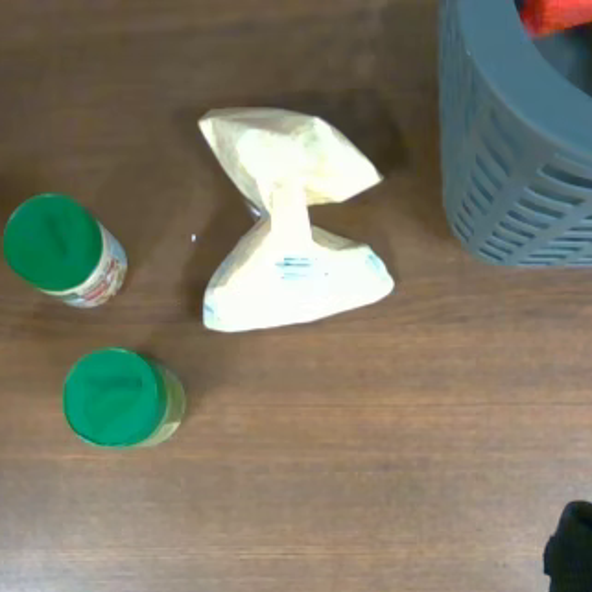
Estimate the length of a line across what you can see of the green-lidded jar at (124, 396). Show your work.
Real span ≈ 6.3 cm
Opposite edges: (124, 349), (124, 447)
Span in pixels = 447 - 349 = 98 px
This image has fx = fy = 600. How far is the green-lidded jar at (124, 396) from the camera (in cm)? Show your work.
Distance = focal length · real span / span in pixels = 600 · 6.3 / 98 = 38.6 cm
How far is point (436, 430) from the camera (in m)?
0.439
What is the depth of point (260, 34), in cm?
51.3
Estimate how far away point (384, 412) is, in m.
0.446
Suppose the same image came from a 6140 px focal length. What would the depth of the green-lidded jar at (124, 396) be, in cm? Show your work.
Distance = focal length · real span / span in pixels = 6140 · 6.3 / 98 = 394.7 cm
